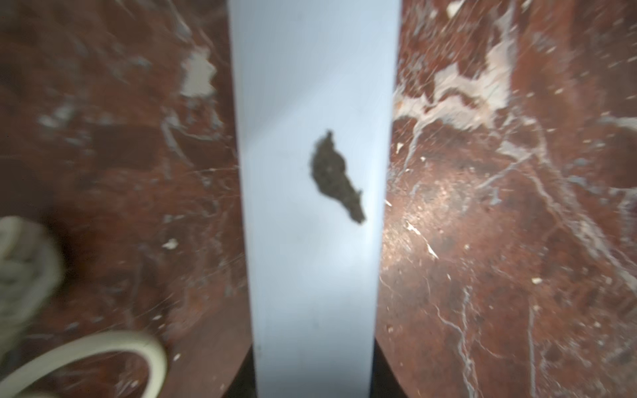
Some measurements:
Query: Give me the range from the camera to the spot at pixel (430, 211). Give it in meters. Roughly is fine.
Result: 0.12 m
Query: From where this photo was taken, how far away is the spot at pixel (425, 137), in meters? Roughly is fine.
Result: 0.11 m
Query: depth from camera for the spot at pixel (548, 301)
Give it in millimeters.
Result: 134 mm
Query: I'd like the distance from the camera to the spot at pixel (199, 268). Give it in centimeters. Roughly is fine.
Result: 12 cm
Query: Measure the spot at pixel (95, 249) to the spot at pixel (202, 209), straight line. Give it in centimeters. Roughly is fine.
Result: 6 cm
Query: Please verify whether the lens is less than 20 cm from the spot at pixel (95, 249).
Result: Yes
